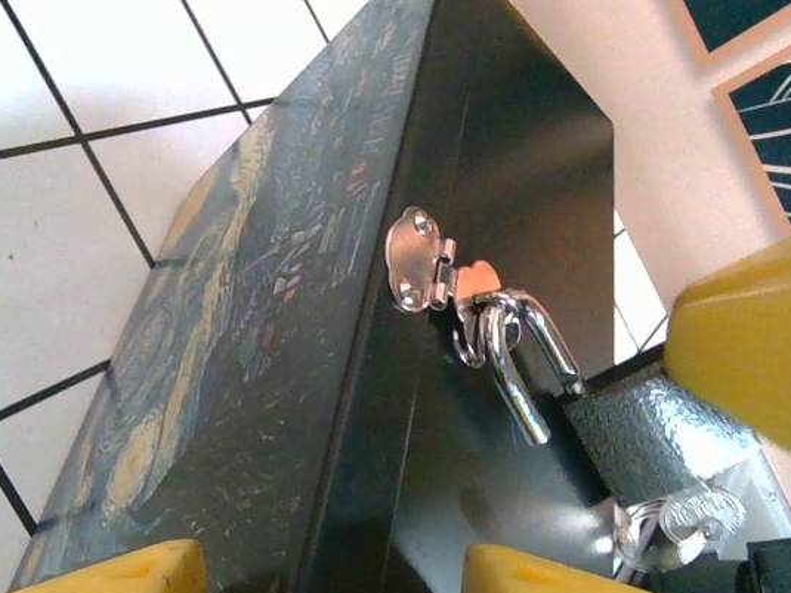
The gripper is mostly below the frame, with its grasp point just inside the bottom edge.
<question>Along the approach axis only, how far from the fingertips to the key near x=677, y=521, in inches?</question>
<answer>1.3 inches.</answer>
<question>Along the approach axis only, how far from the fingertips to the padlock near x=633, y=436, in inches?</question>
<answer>1.4 inches.</answer>
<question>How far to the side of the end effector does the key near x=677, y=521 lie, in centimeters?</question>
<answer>Right by 7.7 centimeters.</answer>
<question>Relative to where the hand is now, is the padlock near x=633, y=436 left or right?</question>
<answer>Right.</answer>
